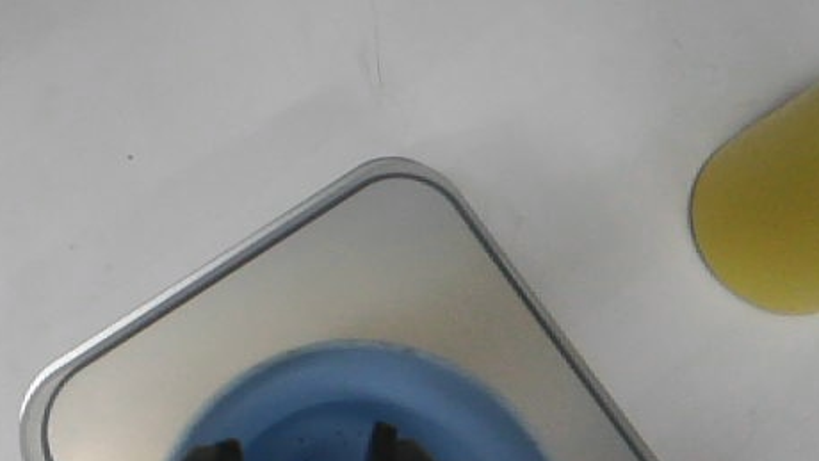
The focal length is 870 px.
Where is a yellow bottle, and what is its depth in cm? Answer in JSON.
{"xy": [782, 200], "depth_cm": 24.4}
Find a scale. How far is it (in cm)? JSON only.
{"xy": [385, 258], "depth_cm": 24.4}
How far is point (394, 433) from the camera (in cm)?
12.4
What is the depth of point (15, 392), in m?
0.266
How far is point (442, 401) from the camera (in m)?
0.155
